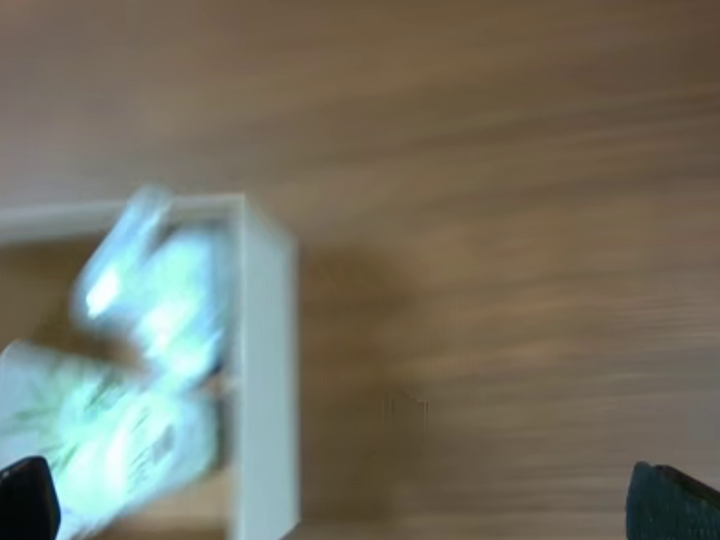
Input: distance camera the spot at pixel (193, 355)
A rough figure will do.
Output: Approximately 0.30m.
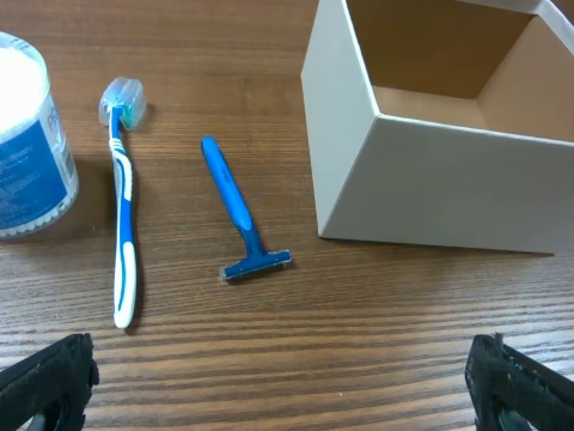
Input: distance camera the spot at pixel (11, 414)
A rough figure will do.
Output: Approximately 0.07m.
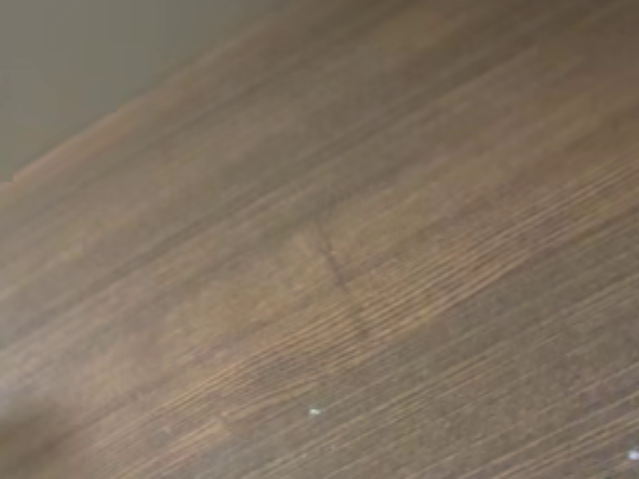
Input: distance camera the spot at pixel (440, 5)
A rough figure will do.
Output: Approximately 0.49m.
